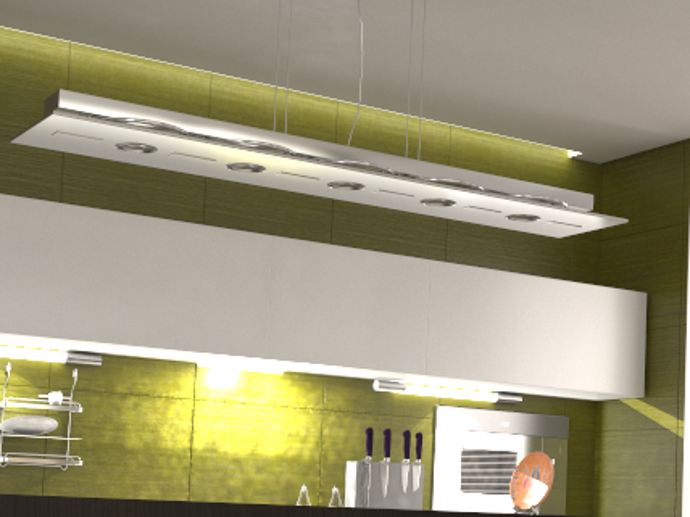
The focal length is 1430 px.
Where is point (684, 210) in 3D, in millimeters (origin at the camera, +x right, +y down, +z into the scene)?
(1365, -198, 5707)

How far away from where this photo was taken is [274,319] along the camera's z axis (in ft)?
16.3

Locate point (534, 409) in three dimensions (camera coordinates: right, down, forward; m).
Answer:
(0.78, 0.63, 5.87)

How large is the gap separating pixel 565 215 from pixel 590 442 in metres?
2.18

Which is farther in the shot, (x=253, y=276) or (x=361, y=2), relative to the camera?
(x=253, y=276)

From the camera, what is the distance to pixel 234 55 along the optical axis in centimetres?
505

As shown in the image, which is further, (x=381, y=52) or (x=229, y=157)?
(x=381, y=52)

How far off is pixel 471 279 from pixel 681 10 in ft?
4.76

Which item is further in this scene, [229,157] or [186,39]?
[186,39]

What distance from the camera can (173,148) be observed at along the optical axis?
356 cm

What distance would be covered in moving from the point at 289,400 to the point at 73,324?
1.01 metres

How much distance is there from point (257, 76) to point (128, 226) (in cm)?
85

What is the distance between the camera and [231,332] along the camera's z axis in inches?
192

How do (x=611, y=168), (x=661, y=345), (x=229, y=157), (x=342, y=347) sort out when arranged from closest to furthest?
(x=229, y=157) < (x=342, y=347) < (x=661, y=345) < (x=611, y=168)

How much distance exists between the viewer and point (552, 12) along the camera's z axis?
4419 mm

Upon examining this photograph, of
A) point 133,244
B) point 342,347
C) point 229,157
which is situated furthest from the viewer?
point 342,347

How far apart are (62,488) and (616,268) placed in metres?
2.52

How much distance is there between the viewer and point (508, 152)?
19.6 ft

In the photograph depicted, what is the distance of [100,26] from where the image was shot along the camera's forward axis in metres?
4.84

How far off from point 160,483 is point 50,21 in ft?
5.23

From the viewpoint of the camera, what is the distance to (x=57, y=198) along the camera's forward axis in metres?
5.01

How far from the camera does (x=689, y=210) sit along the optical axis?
5.68 meters

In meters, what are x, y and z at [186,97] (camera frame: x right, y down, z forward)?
(-0.56, -0.57, 5.29)
